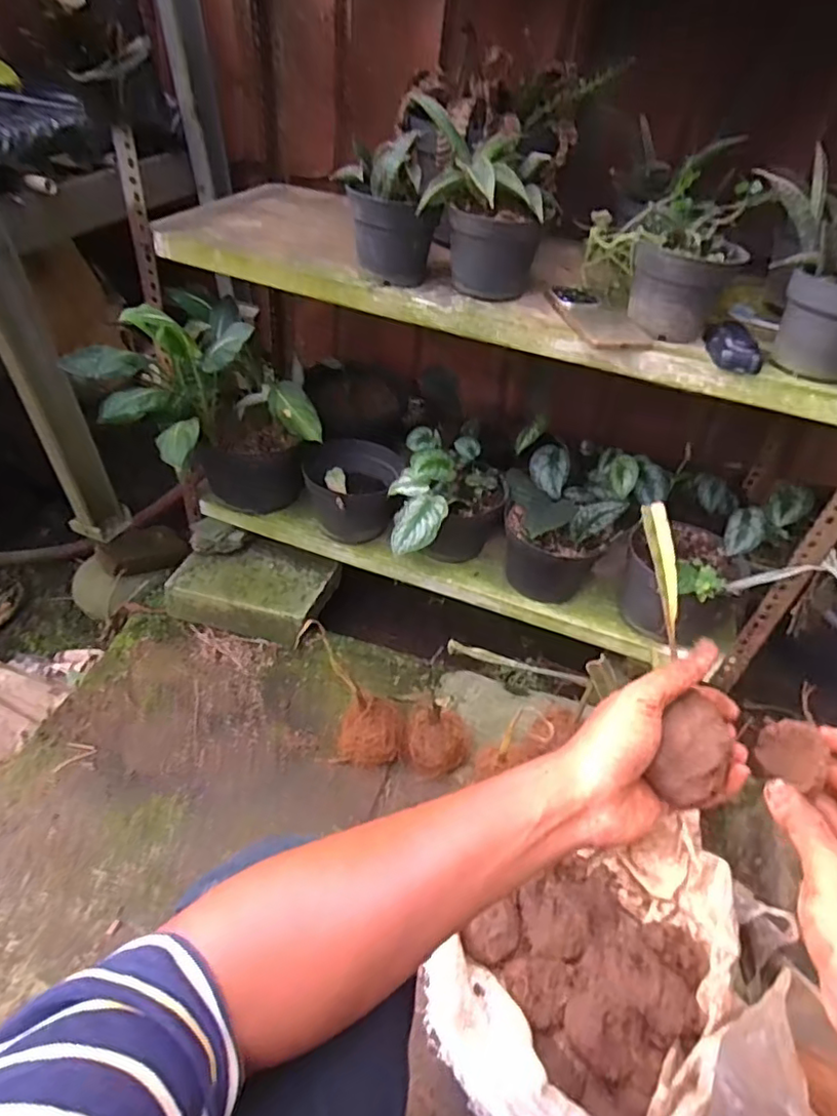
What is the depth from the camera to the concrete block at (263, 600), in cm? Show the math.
Opposite edges: (172, 574), (320, 612)
Real size across the view ≈ 28.7 cm
Size in the image = √((320 - 172)² + (612 - 574)²) = 153 px
Focal length ≈ 610 px
Depth = focal length × real size / size in the image = 610 × 28.7 / 153 = 114.4 cm
